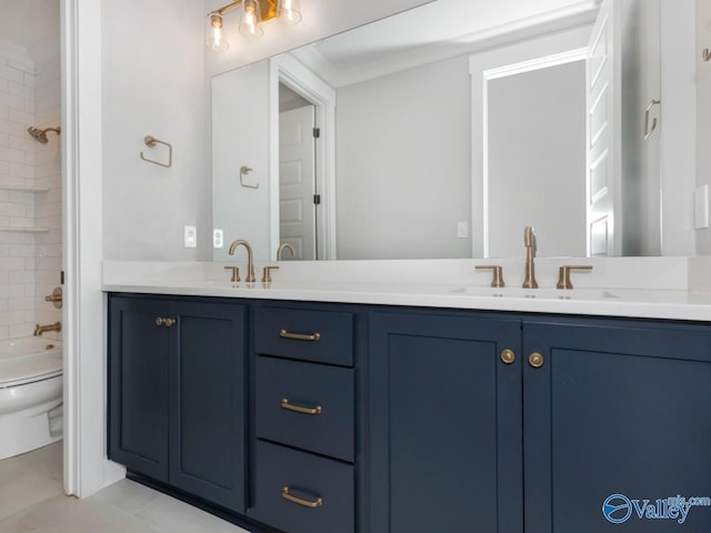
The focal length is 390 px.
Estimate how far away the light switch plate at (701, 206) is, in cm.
110.9
